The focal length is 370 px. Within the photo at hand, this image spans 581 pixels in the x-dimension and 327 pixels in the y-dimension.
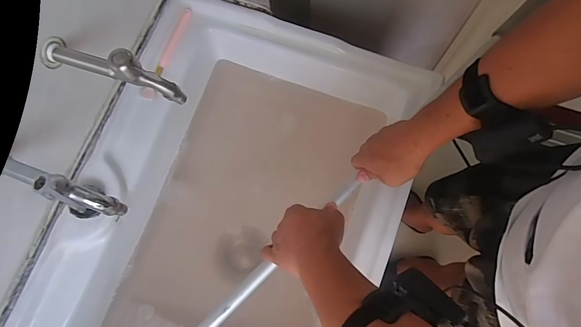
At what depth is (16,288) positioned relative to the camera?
1.815 ft

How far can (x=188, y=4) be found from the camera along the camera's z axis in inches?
26.92

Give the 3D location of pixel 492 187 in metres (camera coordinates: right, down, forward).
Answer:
(0.351, 0.042, 0.643)

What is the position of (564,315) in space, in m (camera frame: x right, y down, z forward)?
(0.237, 0.131, 0.319)

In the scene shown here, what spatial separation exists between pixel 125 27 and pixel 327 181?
1.737ft

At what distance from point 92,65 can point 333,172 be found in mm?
436

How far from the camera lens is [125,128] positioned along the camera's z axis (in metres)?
0.627

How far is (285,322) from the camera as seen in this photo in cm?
65.0

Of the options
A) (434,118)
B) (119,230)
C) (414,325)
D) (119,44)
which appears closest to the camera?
(414,325)

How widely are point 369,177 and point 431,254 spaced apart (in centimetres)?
89.6

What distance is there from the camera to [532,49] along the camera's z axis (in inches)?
13.27

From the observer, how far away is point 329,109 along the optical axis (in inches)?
28.68

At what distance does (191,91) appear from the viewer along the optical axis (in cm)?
67.2

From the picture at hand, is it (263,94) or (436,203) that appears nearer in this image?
(263,94)

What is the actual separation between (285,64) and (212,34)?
14.4 centimetres

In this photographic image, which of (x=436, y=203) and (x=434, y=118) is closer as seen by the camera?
(x=434, y=118)

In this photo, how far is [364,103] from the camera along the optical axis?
2.322 feet

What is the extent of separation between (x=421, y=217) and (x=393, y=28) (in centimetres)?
60.3

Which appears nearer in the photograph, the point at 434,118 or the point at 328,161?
the point at 434,118

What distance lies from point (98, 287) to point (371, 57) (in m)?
0.620

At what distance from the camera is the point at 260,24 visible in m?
0.668

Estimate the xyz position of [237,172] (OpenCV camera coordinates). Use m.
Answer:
(-0.104, 0.018, 0.724)

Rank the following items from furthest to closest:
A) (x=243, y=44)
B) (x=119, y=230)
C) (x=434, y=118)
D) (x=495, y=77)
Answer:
(x=243, y=44) > (x=119, y=230) > (x=434, y=118) > (x=495, y=77)
